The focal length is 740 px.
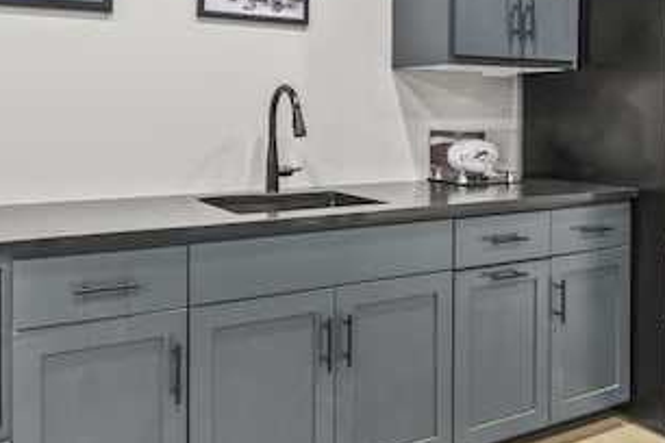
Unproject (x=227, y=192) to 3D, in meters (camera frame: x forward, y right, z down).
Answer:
(2.71, -0.39, -0.11)

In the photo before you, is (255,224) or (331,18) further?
(331,18)

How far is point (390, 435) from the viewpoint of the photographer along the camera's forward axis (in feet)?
7.71

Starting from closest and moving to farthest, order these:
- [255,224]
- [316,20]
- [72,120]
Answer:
[255,224]
[72,120]
[316,20]

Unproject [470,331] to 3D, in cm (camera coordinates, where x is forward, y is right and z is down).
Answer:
(250, 46, 36)

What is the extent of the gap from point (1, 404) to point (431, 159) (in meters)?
2.05

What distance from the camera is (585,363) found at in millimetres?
2844

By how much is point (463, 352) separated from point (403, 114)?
1.12 meters

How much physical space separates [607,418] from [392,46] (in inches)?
68.5

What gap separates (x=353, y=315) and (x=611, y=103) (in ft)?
5.00

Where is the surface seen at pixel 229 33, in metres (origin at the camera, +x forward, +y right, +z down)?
(2.68, -0.38, -0.69)

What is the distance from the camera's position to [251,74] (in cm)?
274

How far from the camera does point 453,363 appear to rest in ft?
8.10

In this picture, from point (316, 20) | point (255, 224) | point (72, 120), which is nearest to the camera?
point (255, 224)

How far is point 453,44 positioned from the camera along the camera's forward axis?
279 cm

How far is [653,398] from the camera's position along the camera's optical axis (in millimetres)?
2906

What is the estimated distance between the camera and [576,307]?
9.19 ft

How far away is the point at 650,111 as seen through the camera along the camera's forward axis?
2.84 meters

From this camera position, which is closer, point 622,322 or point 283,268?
point 283,268

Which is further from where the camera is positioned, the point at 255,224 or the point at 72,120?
the point at 72,120

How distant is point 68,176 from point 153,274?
2.34 feet

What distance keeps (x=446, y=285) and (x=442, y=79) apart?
1169 mm

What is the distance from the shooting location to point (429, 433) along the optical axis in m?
2.43
